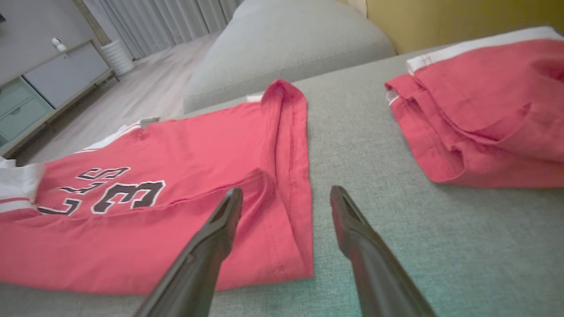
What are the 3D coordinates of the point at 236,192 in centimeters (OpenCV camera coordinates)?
(-2.2, 0.8, 10.2)

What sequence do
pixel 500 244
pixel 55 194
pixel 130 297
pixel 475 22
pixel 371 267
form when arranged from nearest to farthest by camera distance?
pixel 371 267 → pixel 500 244 → pixel 130 297 → pixel 55 194 → pixel 475 22

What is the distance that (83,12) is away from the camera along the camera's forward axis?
236.9 cm

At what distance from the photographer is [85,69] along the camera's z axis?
2140 mm

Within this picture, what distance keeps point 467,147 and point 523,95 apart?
4.6cm

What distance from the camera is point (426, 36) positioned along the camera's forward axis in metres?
0.429

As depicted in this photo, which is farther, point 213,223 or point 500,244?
point 500,244

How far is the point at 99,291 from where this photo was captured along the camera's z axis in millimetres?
147

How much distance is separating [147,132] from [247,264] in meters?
0.283

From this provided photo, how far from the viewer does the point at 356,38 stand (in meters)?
0.496

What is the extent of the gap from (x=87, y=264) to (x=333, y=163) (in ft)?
0.677

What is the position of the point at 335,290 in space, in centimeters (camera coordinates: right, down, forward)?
(3.0, 6.5, 12.2)

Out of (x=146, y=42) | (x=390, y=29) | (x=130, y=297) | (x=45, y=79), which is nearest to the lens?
(x=130, y=297)

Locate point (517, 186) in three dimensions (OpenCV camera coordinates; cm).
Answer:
(14.4, 0.7, 12.7)

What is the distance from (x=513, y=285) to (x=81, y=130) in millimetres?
2413

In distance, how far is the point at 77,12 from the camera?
2416 mm

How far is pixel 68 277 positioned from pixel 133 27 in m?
4.271

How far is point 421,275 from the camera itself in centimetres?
11.6

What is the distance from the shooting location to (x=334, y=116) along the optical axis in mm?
228

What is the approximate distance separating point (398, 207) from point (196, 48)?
318.8cm

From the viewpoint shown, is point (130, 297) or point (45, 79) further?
point (45, 79)

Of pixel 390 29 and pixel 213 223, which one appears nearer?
pixel 213 223

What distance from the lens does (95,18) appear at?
253.3 cm
